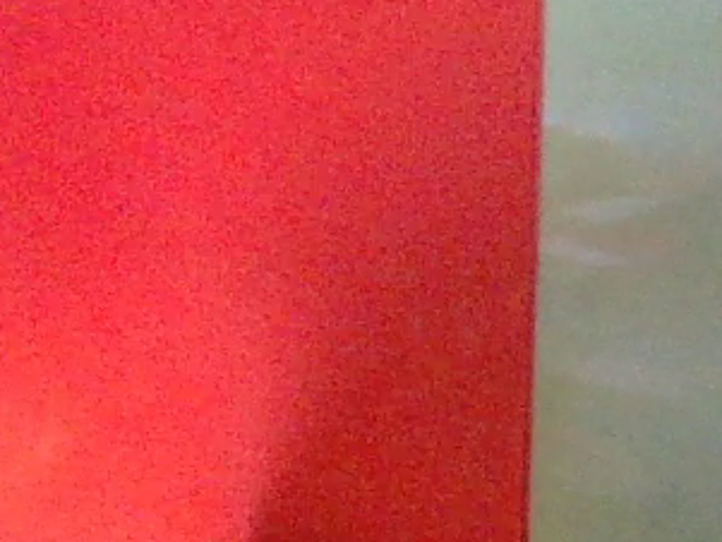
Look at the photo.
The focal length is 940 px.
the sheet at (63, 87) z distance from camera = 84 millimeters
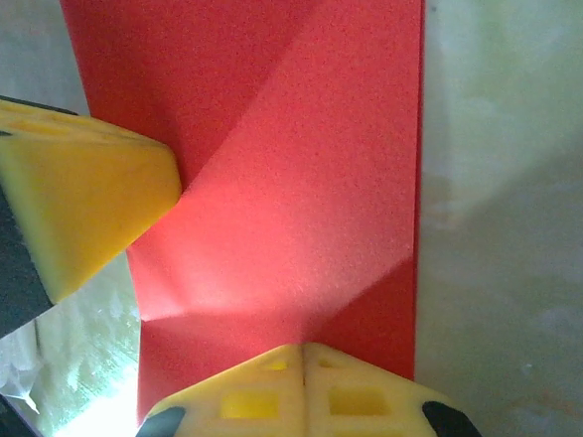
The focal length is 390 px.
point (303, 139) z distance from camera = 75 millimeters
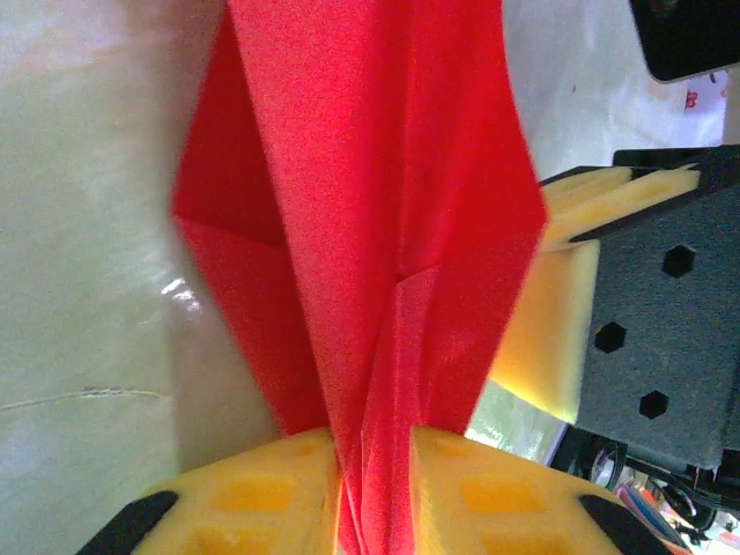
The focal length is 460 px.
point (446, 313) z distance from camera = 90 millimeters
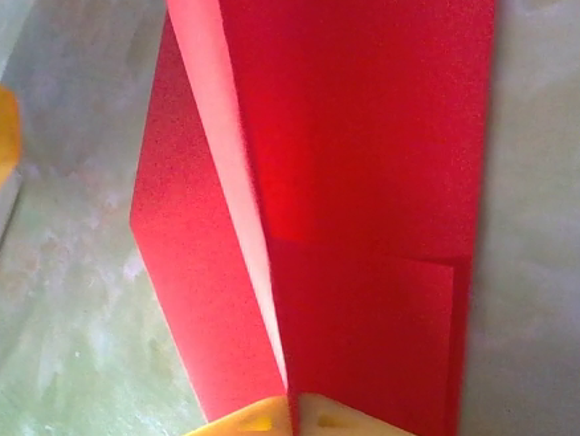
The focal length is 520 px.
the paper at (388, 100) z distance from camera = 96 millimeters
